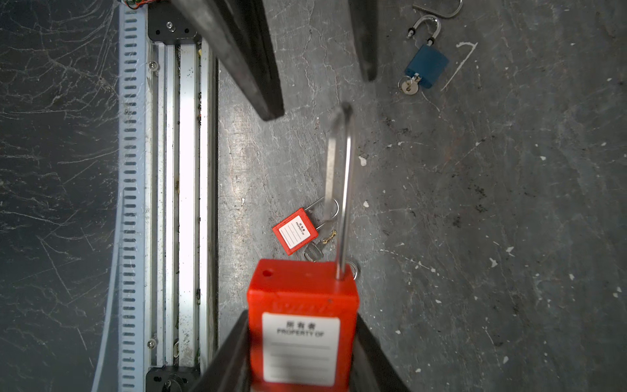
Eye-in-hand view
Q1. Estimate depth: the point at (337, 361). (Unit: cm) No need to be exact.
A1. 8 centimeters

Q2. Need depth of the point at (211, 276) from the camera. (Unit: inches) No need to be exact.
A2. 12 inches

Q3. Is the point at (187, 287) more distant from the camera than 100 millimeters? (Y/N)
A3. Y

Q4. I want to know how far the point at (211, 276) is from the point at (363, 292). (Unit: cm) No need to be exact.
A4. 20 centimeters

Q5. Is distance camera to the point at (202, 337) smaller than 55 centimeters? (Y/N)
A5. Y

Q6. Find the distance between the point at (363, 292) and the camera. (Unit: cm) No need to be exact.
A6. 28 centimeters

